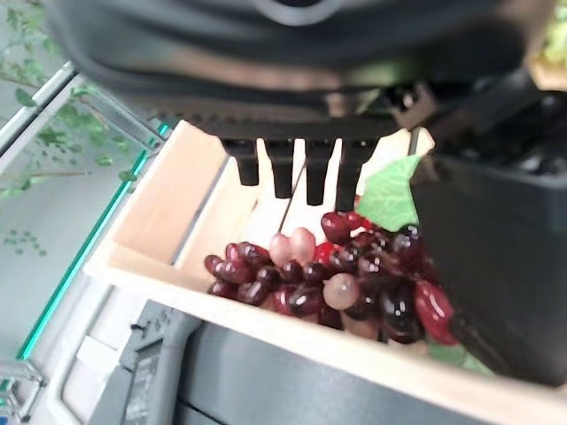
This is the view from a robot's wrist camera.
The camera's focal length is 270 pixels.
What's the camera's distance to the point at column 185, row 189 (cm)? Approx. 30.6 centimeters
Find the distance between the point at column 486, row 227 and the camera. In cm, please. Approx. 6.3 centimeters
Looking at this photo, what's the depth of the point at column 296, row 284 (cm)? Approx. 20.0 centimeters
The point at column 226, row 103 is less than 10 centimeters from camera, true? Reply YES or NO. YES
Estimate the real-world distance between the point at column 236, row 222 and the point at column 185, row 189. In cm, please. Approx. 7.7 centimeters
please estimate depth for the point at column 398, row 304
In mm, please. Approx. 166 millimeters
